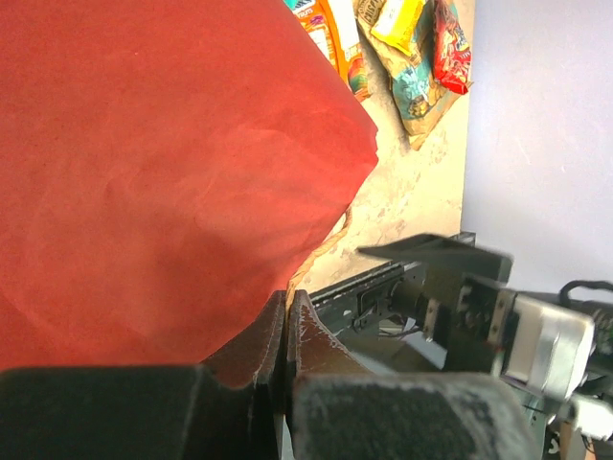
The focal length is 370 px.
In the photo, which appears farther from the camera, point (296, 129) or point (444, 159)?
point (444, 159)

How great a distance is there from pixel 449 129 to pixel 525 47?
8.08 inches

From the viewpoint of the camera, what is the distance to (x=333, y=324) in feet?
1.981

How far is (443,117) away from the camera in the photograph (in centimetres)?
70.9

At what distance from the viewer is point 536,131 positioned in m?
0.721

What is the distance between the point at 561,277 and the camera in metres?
0.744

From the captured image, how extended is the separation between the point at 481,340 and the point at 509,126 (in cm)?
62.8

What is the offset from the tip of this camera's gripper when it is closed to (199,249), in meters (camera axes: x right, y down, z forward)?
(-0.045, -0.017, 0.030)

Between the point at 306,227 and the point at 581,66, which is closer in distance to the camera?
the point at 306,227

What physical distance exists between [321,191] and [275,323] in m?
0.103

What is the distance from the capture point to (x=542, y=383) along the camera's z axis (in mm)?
237

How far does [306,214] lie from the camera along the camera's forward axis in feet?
0.626

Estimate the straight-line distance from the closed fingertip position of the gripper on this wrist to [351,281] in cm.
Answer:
48.1

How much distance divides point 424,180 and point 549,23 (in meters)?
0.355

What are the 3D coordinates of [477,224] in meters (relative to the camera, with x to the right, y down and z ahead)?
(0.383, -0.020, 0.855)

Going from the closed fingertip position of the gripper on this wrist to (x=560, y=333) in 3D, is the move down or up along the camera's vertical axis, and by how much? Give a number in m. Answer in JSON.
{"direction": "down", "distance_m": 0.040}

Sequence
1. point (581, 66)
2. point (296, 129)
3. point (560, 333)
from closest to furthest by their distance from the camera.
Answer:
point (296, 129) < point (560, 333) < point (581, 66)

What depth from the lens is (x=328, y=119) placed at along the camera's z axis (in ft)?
0.689

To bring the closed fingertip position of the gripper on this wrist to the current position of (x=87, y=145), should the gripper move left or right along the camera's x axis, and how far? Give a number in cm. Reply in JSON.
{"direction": "left", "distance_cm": 10.1}

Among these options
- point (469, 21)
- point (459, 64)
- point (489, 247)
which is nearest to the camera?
point (459, 64)

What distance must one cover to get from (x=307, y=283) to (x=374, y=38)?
35.7cm

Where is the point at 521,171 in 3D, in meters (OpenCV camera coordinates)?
(0.431, -0.128, 0.758)

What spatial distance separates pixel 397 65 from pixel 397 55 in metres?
0.014

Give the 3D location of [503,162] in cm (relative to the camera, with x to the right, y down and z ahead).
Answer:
(40.5, -15.0, 78.0)

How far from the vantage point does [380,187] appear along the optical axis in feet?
2.050

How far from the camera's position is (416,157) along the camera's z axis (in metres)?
0.674
